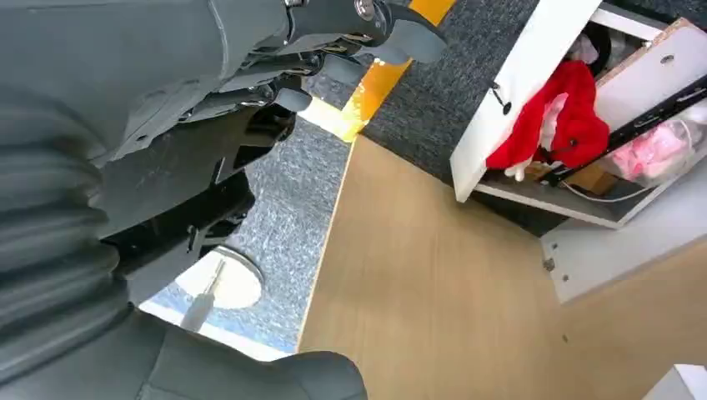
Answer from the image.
The spot at x=663, y=43 is more remote from the camera than the spot at x=137, y=241 by 167 millimetres.
The estimated distance from the spot at x=624, y=162 to the spot at x=675, y=54 is 206 millimetres.
The estimated depth of the spot at x=635, y=122 from the camera is 622 millimetres.
The actual distance between the spot at x=455, y=70 and the spot at x=137, y=241 is close to 615 millimetres.
The camera is separated from the spot at x=455, y=70 by 703 millimetres.
The camera depth at the spot at x=624, y=162 is 681 millimetres.
The range from the camera to the spot at x=648, y=172 is 667 millimetres.
distance from the spot at x=663, y=43 to the spot at x=635, y=122 is roughly 135 millimetres
